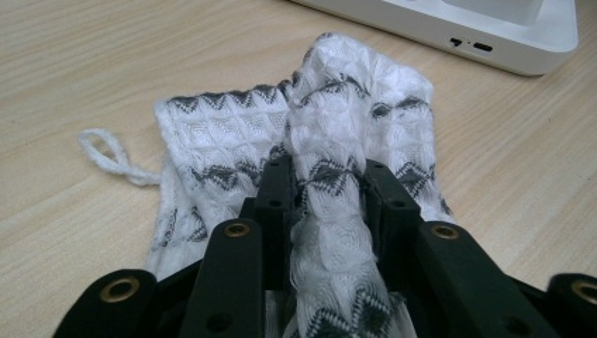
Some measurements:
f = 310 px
Q: How far off is pixel 451,213 from the patterned cloth located at 352,99?
A: About 4.6 centimetres, straight-line.
Q: depth check: pixel 109,49 vs the patterned cloth located at 352,99, which is farther
A: Farther: pixel 109,49
Q: please estimate depth for pixel 385,252
A: It's about 7.1 centimetres away.
Q: Looking at this photo, is pixel 21,210 or pixel 516,127 farther from where the picture was taken?
A: That would be pixel 516,127.
Q: Camera distance of pixel 451,213?
A: About 9.3 centimetres.
